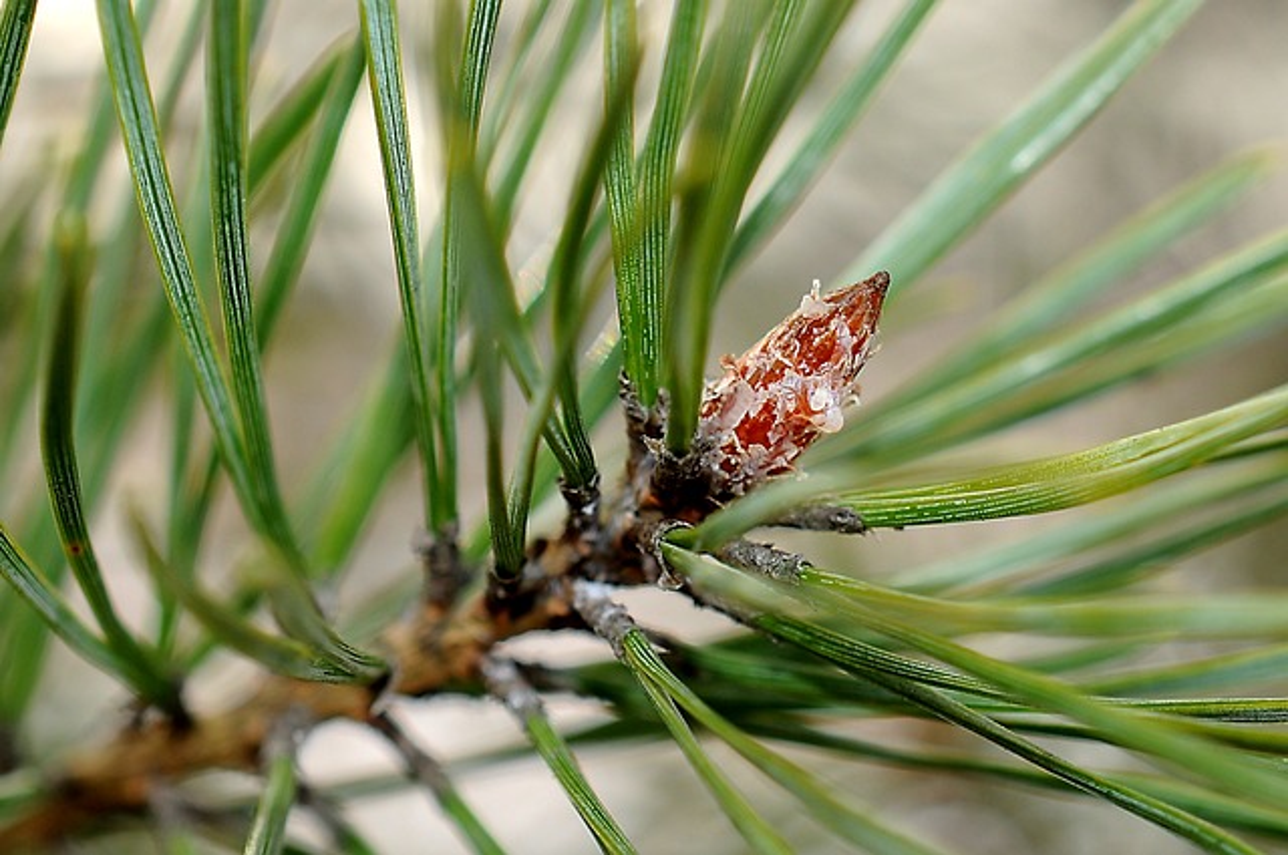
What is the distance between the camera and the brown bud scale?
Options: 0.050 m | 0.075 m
0.075 m
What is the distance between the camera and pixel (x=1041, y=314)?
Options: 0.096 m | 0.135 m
0.096 m
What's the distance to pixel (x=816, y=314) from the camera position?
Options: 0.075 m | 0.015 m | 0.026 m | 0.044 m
0.075 m
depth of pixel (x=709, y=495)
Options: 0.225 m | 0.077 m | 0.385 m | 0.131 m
0.077 m
